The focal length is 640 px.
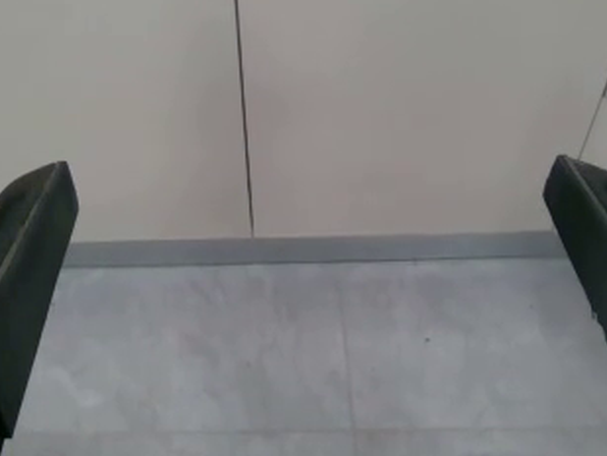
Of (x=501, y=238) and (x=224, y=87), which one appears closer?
(x=224, y=87)

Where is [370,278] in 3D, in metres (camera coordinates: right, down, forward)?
(0.101, 0.076, 1.000)

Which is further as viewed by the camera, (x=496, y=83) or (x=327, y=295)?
(x=327, y=295)

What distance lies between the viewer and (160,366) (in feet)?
2.92

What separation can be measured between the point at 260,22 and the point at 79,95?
0.22 meters

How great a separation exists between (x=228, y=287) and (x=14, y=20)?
1.630 feet

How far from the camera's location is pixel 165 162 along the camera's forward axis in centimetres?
79.0

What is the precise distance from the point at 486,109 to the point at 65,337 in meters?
0.65

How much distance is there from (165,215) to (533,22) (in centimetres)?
50.5

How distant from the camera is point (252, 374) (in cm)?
88.3

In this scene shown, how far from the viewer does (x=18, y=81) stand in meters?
0.69

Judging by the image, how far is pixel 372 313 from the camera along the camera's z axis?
95.4 centimetres

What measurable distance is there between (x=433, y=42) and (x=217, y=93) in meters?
0.24

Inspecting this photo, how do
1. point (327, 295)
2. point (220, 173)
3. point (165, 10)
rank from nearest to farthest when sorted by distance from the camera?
point (165, 10) → point (220, 173) → point (327, 295)

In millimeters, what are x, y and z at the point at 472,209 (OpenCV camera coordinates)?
(229, -26, 891)

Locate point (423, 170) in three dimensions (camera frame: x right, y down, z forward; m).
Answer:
(0.152, -0.075, 0.832)

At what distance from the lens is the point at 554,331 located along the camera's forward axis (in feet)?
3.06

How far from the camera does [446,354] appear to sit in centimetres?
90.8

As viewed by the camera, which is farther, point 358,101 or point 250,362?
point 250,362

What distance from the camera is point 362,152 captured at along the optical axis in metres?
0.80

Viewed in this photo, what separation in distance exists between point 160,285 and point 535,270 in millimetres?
577

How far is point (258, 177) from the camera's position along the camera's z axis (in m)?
0.82

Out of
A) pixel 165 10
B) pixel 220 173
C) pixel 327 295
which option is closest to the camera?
pixel 165 10
